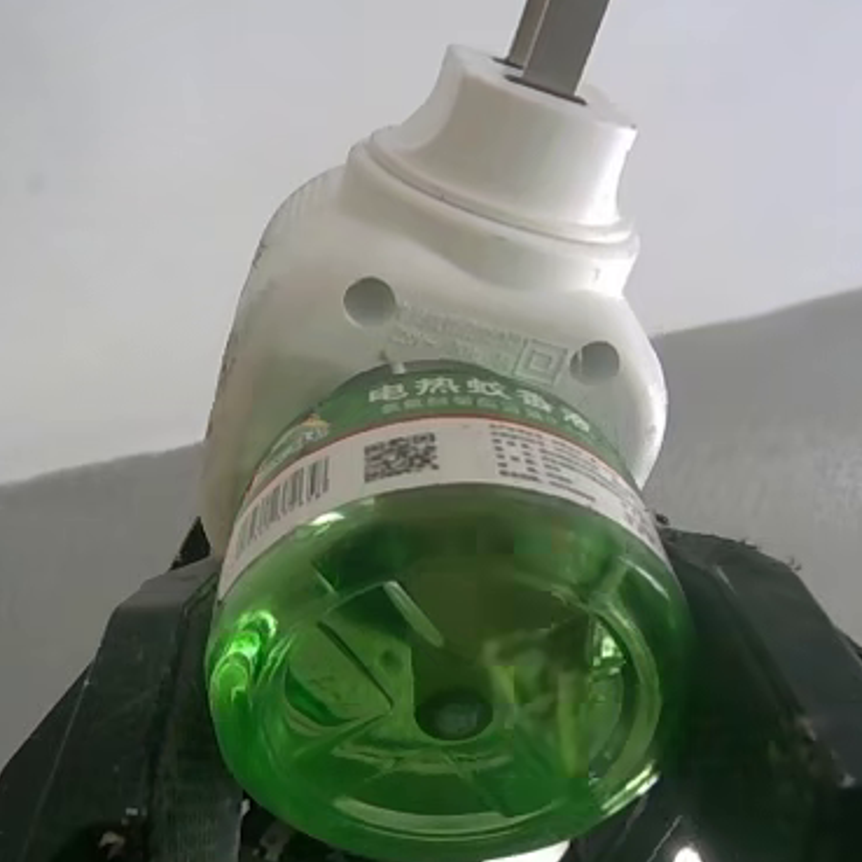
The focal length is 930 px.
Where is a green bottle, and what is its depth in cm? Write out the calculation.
Location: (449, 643)
Edge pixels: (216, 614), (687, 614)
Span in pixels = 687 − 216 = 471 px
Physical span ≈ 3.8 cm
Depth = focal length × physical span ÷ span in pixels = 930 × 3.8 ÷ 471 = 7.5 cm
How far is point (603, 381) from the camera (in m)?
0.09
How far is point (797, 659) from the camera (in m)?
0.07
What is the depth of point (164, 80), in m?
0.31
